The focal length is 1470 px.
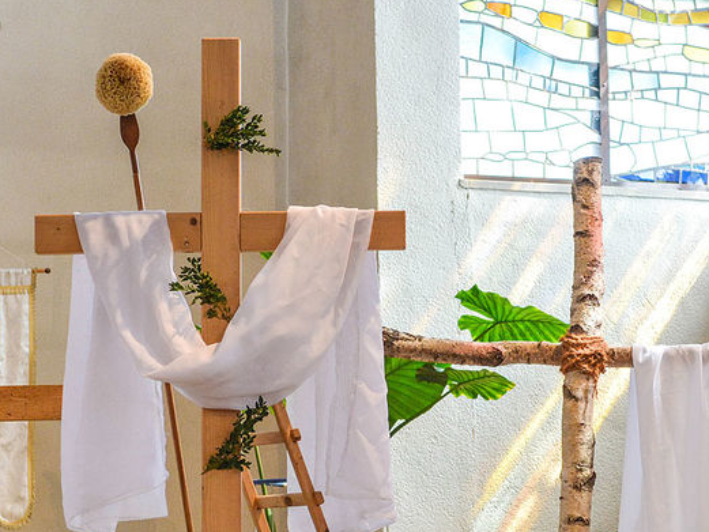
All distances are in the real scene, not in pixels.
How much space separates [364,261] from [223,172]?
428 mm

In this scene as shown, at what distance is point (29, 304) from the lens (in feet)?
21.7

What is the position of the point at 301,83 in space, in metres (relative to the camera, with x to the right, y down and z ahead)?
(-0.25, -0.86, 7.03)

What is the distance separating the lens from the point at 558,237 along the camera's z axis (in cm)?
656

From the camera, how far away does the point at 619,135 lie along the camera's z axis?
6840mm

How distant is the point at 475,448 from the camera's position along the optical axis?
6264 mm

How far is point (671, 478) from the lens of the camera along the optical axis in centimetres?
447

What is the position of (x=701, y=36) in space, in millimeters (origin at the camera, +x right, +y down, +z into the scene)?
(1668, -1106, 7041)

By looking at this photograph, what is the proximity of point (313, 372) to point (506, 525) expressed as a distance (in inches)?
105

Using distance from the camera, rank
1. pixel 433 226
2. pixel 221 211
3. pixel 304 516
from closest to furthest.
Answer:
pixel 221 211 → pixel 304 516 → pixel 433 226

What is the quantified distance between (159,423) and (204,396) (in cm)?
30

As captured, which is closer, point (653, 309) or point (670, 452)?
point (670, 452)

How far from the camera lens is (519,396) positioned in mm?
6381

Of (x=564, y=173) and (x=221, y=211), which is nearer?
(x=221, y=211)

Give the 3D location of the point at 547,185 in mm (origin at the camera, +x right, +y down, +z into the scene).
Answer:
(864, -359, 6555)

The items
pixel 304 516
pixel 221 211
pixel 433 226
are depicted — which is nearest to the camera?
pixel 221 211

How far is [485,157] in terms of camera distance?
6626 millimetres

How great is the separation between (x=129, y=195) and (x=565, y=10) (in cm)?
223

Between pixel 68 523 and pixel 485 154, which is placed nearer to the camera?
pixel 68 523

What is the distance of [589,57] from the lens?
22.5ft

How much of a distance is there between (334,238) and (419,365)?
1684mm

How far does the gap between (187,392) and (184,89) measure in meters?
3.64

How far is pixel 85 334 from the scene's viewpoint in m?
3.94
